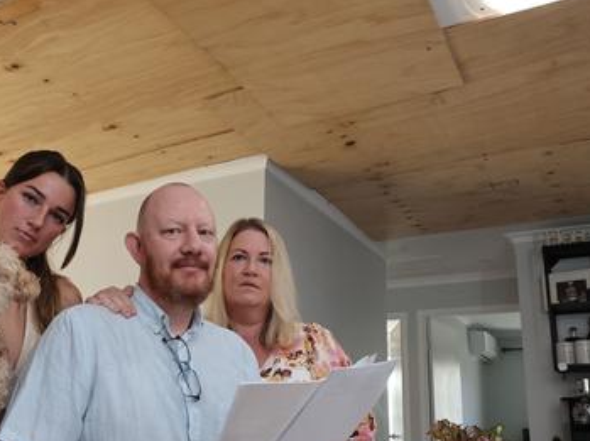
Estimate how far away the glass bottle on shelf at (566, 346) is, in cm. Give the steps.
Edge pixels: (567, 329), (566, 371)
Physical size ≈ 26.7 cm
Size in the image = √((567 - 566)² + (371 - 329)²) = 42 px
Focal length ≈ 580 px
Distance from the camera = focal length · physical size / size in the image = 580 · 26.7 / 42 = 368.7 cm
